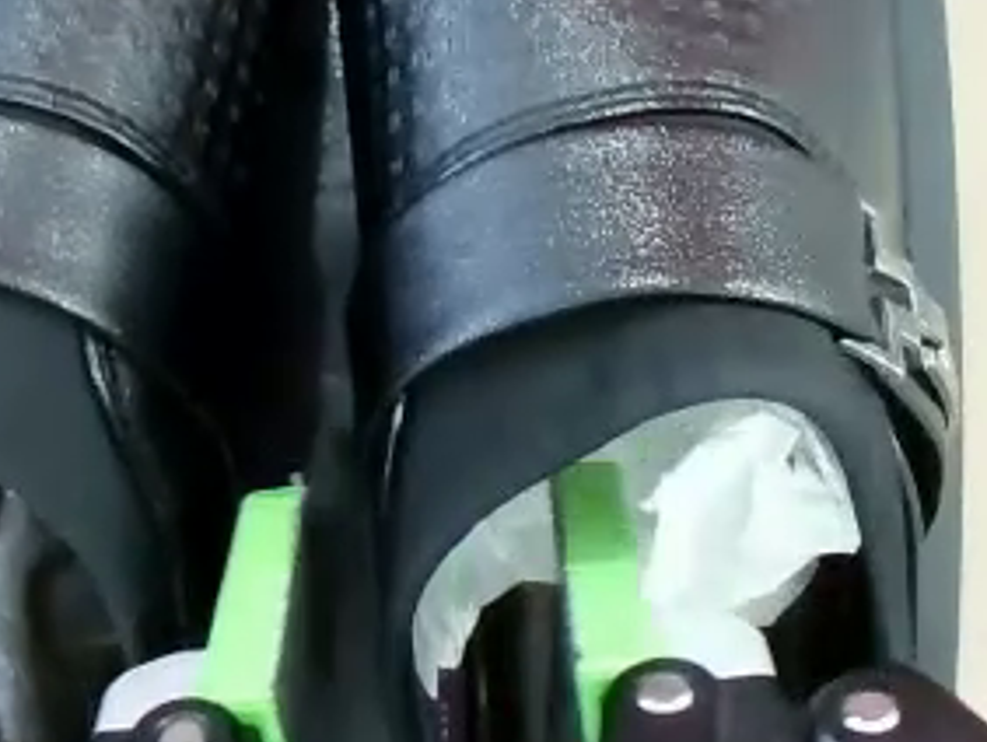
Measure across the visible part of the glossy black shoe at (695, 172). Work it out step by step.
True size: about 6.4 cm
Edges: (363, 203), (893, 155)
Apparent size = sqrt((893 - 363)^2 + (203 - 155)^2) = 532 px
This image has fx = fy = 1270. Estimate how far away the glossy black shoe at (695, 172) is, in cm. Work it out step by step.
Depth = focal length * true size / apparent size = 1270 * 6.4 / 532 = 15.3 cm
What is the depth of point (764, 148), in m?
0.133
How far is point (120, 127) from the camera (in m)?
0.152
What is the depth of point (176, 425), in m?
0.148
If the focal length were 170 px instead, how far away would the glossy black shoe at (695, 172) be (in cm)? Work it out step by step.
Depth = focal length * true size / apparent size = 170 * 6.4 / 532 = 2.0 cm
